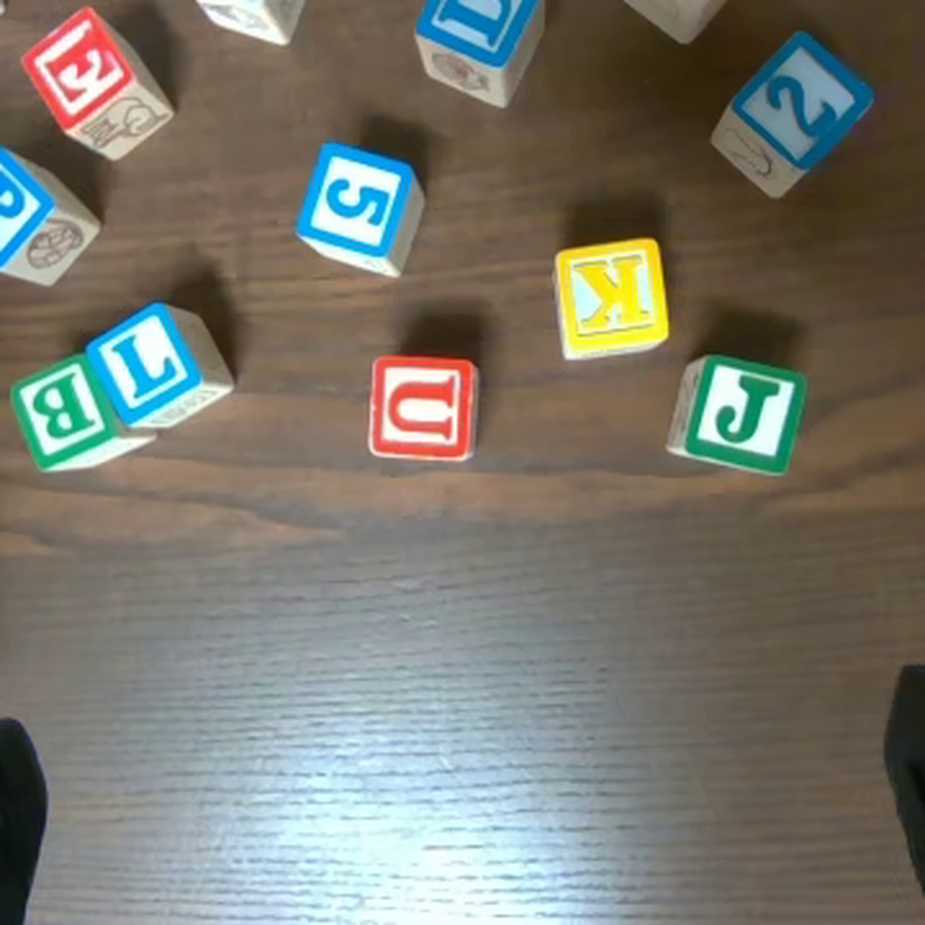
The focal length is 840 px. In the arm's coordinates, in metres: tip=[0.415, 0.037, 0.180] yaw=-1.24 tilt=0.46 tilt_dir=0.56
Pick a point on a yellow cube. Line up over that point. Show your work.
Yellow cube: pixel (610, 273)
Where the gripper would land: (499, 575)
Error right in the picture ≈ 0.033 m
Error up in the picture ≈ 0.092 m
Picture right, in the arm's axes = (cos(yaw), sin(yaw)) = (cos(-1.24), sin(-1.24)) = (0.325, -0.946)
Picture up, in the arm's axes = (-sin(yaw), cos(yaw)) = (0.946, 0.325)
Move = error right × picture right + error up × picture up = 0.033 × (0.325, -0.946) + 0.092 × (0.946, 0.325) = (0.098, -0.001) m
Goal = tip + move = (0.415, 0.037) + (0.098, -0.001) = (0.513, 0.036) m
Length of the move = √(0.098² + (-0.001)²) = 0.098 m
Lined up before moving (within 0.02 m)? 0.098 ≥ 0.02, so no
